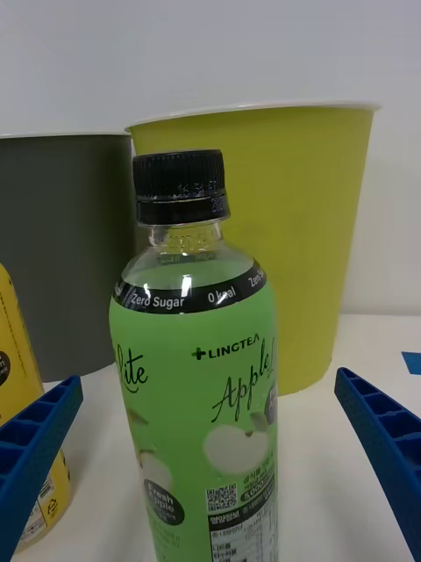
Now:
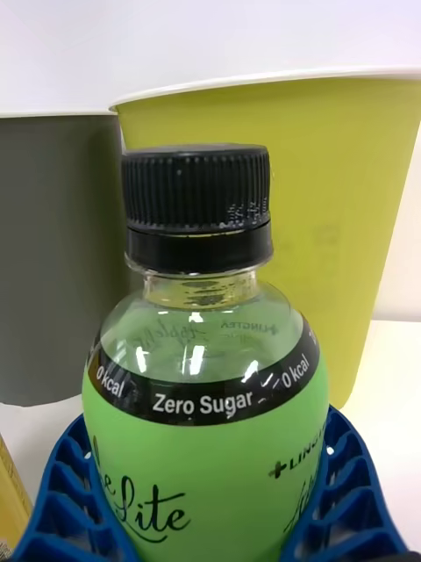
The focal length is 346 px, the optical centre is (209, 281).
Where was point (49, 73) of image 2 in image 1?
[72, 101]
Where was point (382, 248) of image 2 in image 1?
[343, 239]
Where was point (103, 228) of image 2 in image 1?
[116, 228]
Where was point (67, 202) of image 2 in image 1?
[88, 204]
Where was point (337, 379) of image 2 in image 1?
[311, 353]
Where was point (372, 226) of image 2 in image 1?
[330, 220]
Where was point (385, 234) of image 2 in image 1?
[344, 228]
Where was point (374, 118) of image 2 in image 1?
[323, 135]
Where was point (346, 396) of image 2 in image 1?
[322, 371]
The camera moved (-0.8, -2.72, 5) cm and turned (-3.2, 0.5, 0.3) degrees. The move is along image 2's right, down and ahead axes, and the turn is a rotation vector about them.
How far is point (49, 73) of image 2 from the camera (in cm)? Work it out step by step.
In image 1: (72, 101)
Lens distortion: small
Corrected for the turn = (72, 101) rotated by (3.2, -0.5, -0.3) degrees = (63, 76)
Disparity in x = 63 - 49 = 14 px
Pixels from centre = 63 - 209 = -146 px
Depth = (focal length * move right - pixels from centre * move ahead) / disparity = (346 * (-0.8) - (-146) * 5) / 14 = (-276.8 - (-730)) / 14 = 453.2 / 14 = 32.4 cm
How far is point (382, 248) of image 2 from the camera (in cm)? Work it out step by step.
In image 1: (343, 239)
Lens distortion: small
Corrected for the turn = (343, 239) rotated by (3.2, -0.5, -0.3) degrees = (340, 219)
Disparity in x = 340 - 382 = -42 px
Pixels from centre = 340 - 209 = 131 px
Depth = (focal length * move right - pixels from centre * move ahead) / disparity = (346 * (-0.8) - 131 * 5) / (-42) = (-276.8 - 655) / (-42) = -931.8 / (-42) = 22.2 cm
